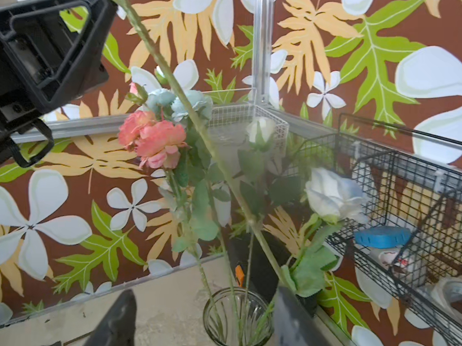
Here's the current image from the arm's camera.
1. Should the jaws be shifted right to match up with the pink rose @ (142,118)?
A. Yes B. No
B. No
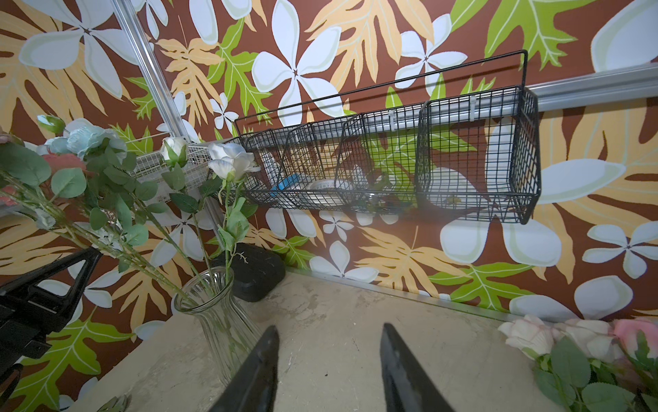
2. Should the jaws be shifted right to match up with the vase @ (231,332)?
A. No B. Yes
A. No
